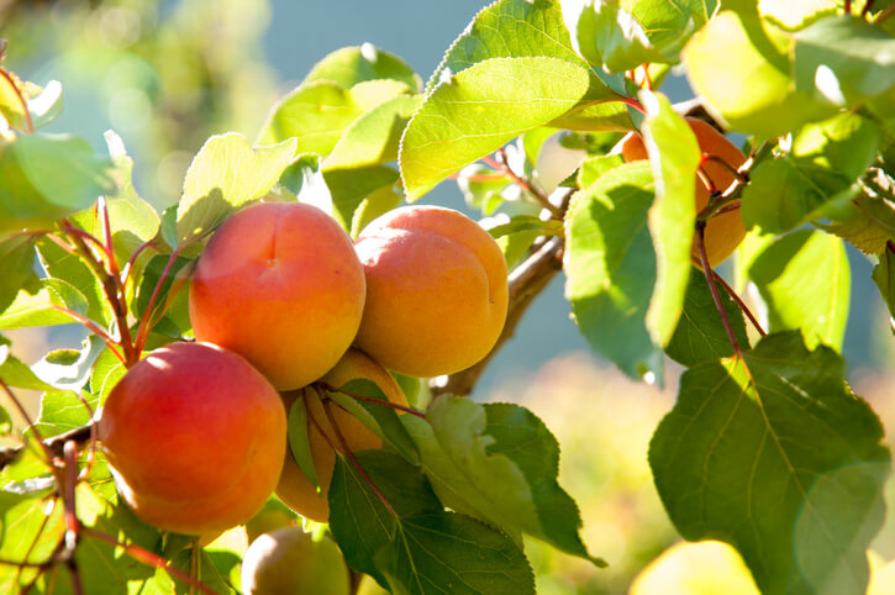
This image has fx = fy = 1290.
Input: Quick one: depth of the surface at (x=610, y=194)? Reply in plain English.
Output: Close to 33.0 centimetres.
Input: which is nearer, the cluster of apricots or the green leaf located at (x=670, y=209)
Reply in plain English.
Output: It's the green leaf.
Input: is the surface at (x=185, y=473) nearer to camera compared to the surface at (x=432, y=167)
Reply YES or NO.
Output: YES
Input: Quick one: depth of the apricot located at (x=194, y=437)? Reply in plain English.
Output: It's about 31.6 centimetres away.
Input: Estimate the distance between the camera and the surface at (x=198, y=227). Reply in plain English.
Output: The surface at (x=198, y=227) sits about 36.1 centimetres away.
